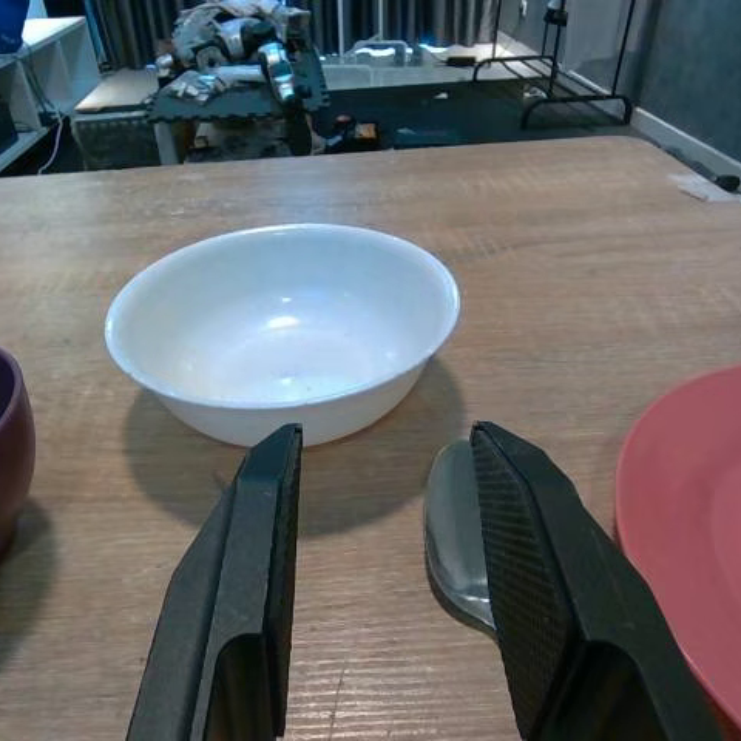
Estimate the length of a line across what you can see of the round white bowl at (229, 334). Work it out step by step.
Real size ≈ 14.0 cm
Edge pixels: (104, 334), (451, 334)
Apparent size = 451 - 104 = 347 px
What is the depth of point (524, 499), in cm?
8.1
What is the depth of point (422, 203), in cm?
48.5
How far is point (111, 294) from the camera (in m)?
0.40
